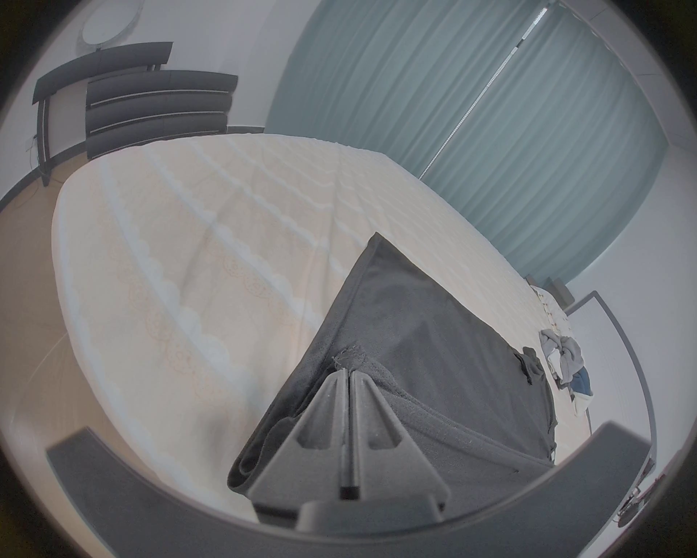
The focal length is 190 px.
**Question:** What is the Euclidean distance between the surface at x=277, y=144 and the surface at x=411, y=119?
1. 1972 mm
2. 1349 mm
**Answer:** 2

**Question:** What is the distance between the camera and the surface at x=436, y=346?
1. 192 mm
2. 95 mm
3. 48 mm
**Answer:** 1

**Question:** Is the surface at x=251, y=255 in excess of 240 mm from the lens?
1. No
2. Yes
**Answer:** 1

